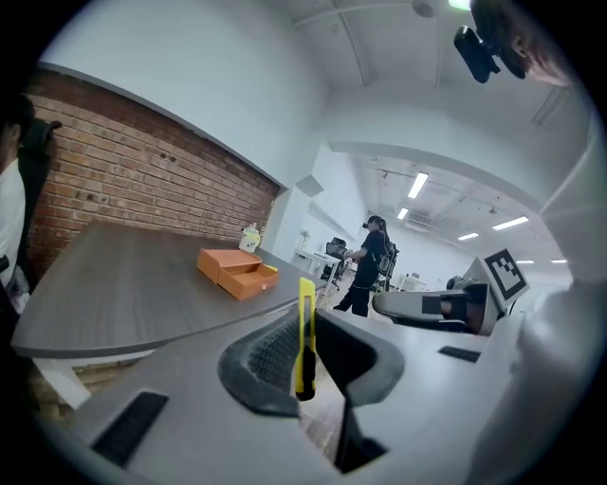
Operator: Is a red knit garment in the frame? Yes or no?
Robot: No
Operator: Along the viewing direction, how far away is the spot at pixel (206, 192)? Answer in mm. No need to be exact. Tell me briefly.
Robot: Approximately 934mm.
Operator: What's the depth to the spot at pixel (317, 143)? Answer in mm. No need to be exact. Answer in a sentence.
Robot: I'd estimate 1398mm.
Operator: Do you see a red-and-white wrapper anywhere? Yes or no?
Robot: No
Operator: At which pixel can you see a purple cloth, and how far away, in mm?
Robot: There isn't a purple cloth in this view.
